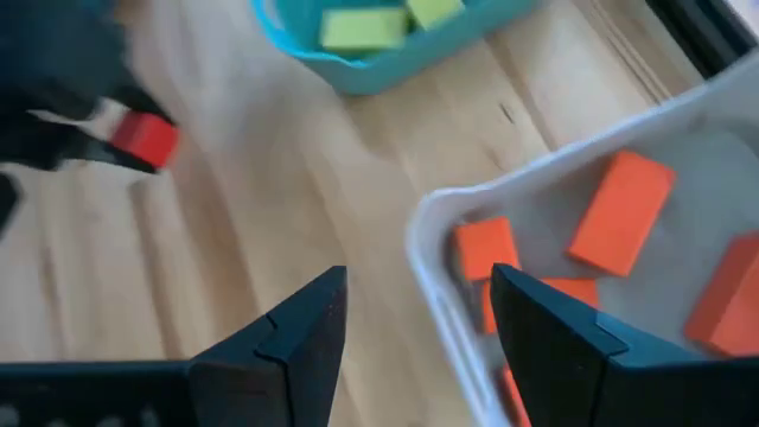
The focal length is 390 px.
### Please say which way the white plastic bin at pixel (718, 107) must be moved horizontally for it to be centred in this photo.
Left.

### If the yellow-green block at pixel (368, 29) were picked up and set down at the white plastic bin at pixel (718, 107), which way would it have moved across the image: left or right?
Right.

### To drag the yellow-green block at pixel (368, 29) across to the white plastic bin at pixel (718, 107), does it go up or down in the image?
Down.

